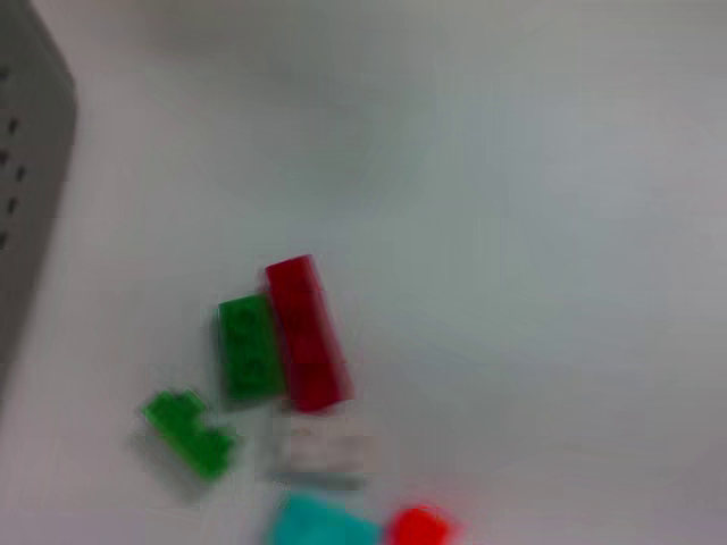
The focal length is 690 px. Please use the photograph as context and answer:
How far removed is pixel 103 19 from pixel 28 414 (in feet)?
0.456

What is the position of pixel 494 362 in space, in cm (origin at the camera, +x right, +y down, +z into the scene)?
(4.4, 2.8, 22.2)

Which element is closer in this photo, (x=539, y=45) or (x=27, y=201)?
(x=27, y=201)

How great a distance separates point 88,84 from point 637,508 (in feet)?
0.747

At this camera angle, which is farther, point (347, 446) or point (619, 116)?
point (619, 116)

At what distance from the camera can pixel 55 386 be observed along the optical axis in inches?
8.57

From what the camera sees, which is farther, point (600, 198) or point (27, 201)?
point (600, 198)

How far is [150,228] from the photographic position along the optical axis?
0.758 ft

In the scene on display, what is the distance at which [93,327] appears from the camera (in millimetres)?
223

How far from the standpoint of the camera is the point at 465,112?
0.797 feet

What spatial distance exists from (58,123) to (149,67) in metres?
0.044

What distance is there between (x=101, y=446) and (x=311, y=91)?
0.136m

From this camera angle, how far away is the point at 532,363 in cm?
22.3

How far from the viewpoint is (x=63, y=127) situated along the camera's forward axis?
0.219 m

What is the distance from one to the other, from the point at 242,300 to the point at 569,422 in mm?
109

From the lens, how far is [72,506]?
20.9 centimetres

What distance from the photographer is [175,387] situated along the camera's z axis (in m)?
0.218

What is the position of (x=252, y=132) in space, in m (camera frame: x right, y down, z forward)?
(-0.036, -0.050, 0.240)

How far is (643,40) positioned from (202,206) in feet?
0.548

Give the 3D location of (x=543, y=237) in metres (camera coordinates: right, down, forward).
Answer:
(0.063, -0.013, 0.233)

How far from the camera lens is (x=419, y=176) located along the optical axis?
0.237 metres
